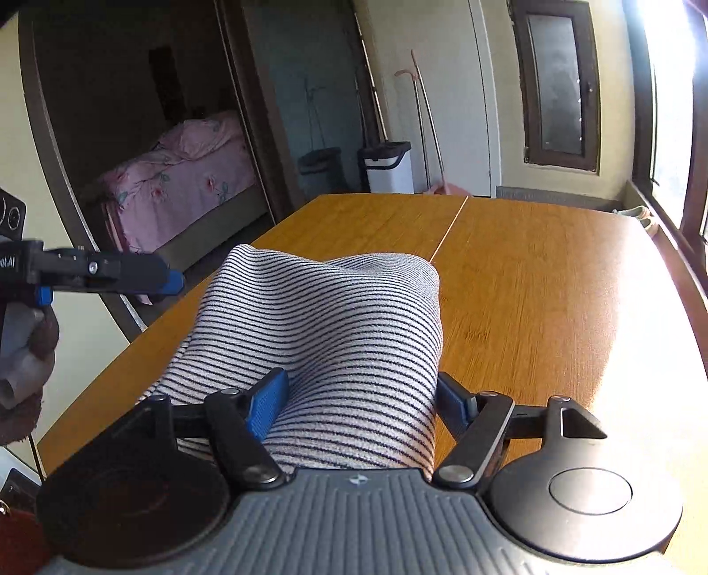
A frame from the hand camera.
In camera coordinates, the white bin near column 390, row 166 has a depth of 4.8 ft.
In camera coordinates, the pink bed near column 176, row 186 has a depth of 4.6 ft.
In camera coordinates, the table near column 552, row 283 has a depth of 0.9 ft.
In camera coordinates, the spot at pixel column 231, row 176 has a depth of 5.6 ft.
